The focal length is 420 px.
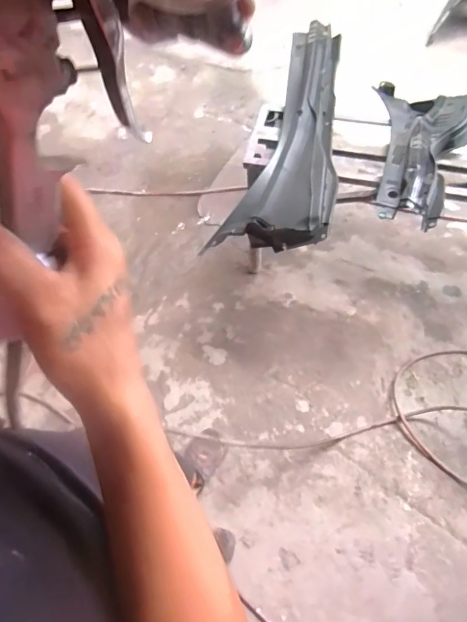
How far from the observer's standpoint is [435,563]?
45.76 inches

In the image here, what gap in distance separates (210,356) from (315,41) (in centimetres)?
111.3

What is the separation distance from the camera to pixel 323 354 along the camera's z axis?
58.55 inches

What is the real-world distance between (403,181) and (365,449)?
0.80 m

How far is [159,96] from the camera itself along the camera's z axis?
6.836ft

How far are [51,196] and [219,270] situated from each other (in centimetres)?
144.3

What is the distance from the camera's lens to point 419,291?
60.74 inches

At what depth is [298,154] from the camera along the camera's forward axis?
1.15 metres

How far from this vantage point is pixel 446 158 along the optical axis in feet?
3.92

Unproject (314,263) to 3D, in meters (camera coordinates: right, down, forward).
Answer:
(0.317, -0.188, 1.646)

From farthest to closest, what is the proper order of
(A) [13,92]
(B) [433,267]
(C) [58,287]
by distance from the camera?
(B) [433,267]
(C) [58,287]
(A) [13,92]

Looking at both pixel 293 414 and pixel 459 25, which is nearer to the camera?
pixel 293 414

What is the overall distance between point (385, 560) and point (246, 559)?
38.2 centimetres

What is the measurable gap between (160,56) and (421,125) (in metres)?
1.53

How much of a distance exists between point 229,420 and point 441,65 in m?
1.86

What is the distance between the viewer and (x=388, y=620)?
1122 mm

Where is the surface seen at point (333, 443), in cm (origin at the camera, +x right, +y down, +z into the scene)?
(31.2, 41.0, 132.0)

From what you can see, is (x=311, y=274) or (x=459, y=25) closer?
(x=311, y=274)

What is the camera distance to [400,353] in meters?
1.45

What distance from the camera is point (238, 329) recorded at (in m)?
1.57

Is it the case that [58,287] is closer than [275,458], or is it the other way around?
[58,287]

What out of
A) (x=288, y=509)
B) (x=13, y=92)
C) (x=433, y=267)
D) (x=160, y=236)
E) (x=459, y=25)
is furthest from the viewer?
(x=459, y=25)

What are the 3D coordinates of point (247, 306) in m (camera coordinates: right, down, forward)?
(0.052, -0.017, 1.601)
